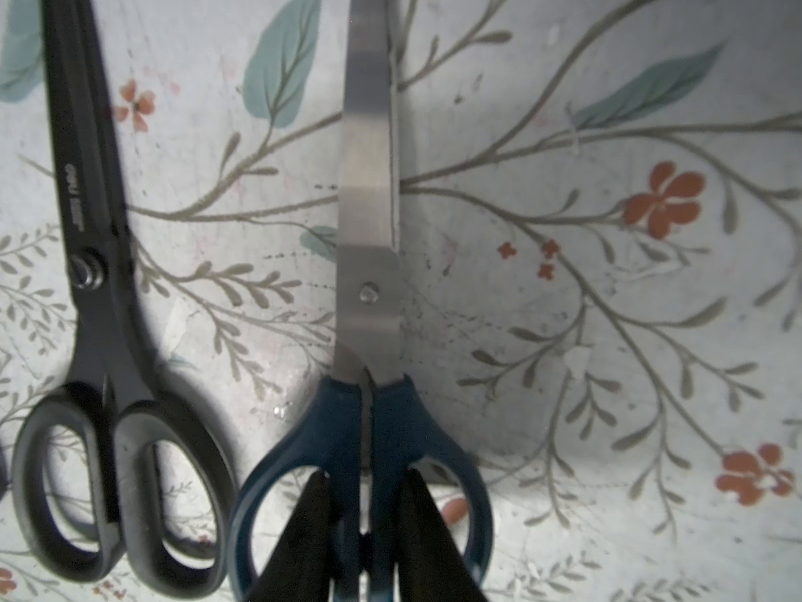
Check the distance from my fingertips to the dark-blue scissors located at (321, 444). (in inches) Answer in JSON.
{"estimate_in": 1.1}
Need to align with the long black scissors located at (111, 404): what's my horizontal and vertical correction (inches)? Answer in JSON. Count left and down as positive.
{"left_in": 3.3, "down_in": -0.6}
Please estimate how far the long black scissors located at (111, 404) lies ahead of the gripper tips along its pointing axis. (in inches) Answer in JSON.
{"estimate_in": 0.6}
